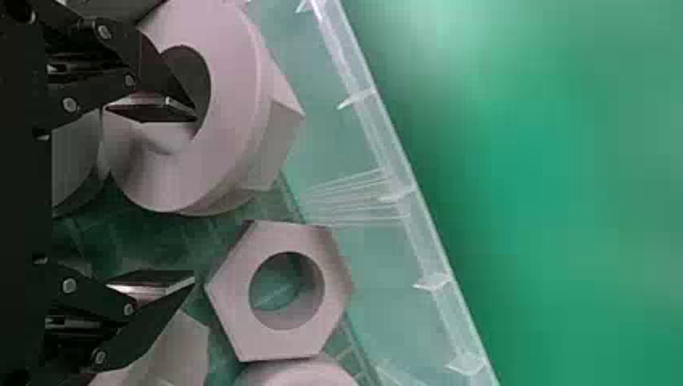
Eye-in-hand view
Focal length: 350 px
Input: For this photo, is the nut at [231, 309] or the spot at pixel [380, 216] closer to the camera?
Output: The spot at pixel [380, 216].
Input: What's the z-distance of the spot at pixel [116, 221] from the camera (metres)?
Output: 0.232 metres.
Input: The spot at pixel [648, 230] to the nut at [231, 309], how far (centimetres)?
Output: 52.2 centimetres.
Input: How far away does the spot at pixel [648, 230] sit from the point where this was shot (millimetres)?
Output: 447 millimetres.
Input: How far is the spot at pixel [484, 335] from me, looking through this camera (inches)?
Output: 14.1 inches.
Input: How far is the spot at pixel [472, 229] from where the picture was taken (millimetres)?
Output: 363 millimetres.
